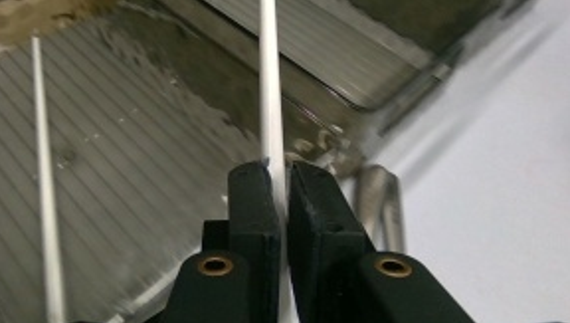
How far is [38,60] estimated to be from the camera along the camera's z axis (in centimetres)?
28.9

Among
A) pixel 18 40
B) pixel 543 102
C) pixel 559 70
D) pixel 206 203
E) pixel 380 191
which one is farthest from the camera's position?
pixel 559 70

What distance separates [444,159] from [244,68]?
6.27 inches

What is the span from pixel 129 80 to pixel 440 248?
0.229 metres

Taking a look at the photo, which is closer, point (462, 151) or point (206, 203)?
point (206, 203)

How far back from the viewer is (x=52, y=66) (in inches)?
11.42

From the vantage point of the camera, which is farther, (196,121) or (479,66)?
(479,66)

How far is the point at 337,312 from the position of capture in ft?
0.251

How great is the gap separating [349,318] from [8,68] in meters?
0.306

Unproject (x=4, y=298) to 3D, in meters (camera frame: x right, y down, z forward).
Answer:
(-0.139, 0.068, 0.197)

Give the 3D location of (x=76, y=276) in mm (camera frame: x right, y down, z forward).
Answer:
(-108, 59, 210)

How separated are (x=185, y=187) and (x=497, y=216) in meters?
0.194

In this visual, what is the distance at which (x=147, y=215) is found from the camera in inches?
9.31

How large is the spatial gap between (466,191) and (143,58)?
229 millimetres

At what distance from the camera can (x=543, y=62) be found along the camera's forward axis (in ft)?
1.262

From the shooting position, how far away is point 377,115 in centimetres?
21.8

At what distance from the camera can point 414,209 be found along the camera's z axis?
0.274 meters

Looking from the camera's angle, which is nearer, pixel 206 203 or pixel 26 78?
pixel 206 203

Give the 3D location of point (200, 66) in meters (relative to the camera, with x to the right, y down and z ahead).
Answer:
(-0.048, -0.054, 0.241)

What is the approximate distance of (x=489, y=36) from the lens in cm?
38.9

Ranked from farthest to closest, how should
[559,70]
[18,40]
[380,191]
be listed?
[559,70] → [18,40] → [380,191]

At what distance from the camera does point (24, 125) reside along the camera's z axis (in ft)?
0.844

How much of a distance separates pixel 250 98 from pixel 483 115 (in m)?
0.197
